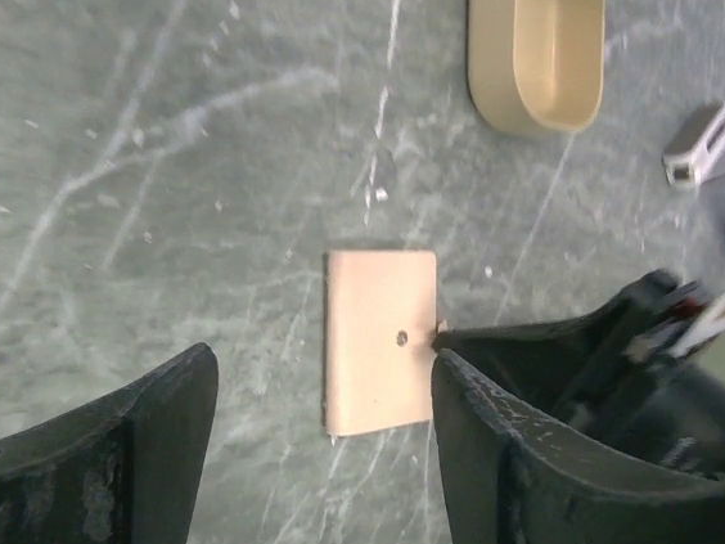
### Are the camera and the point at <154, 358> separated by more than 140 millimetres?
yes

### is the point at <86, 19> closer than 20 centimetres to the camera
no

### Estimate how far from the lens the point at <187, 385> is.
approximately 11.7 centimetres

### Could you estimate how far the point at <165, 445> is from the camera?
approximately 10.4 centimetres

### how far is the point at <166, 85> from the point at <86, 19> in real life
approximately 4.1 centimetres

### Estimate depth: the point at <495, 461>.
approximately 8.4 centimetres

